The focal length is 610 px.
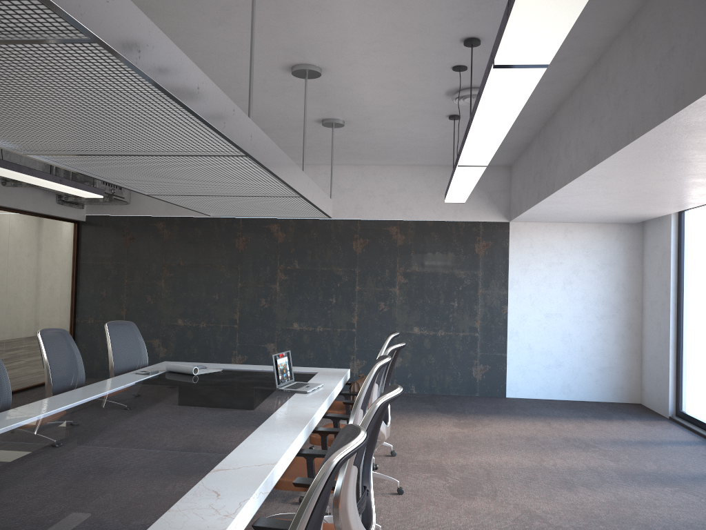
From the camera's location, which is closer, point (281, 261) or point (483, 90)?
point (483, 90)

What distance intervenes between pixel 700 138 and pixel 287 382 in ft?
11.1

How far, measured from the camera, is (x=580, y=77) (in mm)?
5065

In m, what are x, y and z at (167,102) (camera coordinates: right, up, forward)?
(-0.75, 0.65, 2.46)

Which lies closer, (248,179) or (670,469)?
(248,179)

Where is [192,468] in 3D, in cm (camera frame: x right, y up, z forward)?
(-73, -92, 278)

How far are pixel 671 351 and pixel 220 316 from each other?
625 cm

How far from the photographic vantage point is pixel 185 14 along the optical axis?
406 cm

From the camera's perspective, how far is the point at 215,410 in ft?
13.1

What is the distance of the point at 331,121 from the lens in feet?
21.5

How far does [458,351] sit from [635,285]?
267cm

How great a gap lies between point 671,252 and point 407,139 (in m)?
3.64

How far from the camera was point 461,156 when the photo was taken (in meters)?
4.00

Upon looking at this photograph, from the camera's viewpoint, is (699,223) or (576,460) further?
(699,223)

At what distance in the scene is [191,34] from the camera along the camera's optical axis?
14.4 feet

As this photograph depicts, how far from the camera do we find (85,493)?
7.95 feet

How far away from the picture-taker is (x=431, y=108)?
6080mm

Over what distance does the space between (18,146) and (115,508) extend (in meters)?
2.16

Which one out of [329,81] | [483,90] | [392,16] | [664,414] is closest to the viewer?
[483,90]

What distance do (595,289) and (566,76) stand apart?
4503 millimetres

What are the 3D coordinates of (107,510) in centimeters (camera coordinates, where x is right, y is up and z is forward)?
(-91, -91, 226)

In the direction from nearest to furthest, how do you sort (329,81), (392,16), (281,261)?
1. (392,16)
2. (329,81)
3. (281,261)

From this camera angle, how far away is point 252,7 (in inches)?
134
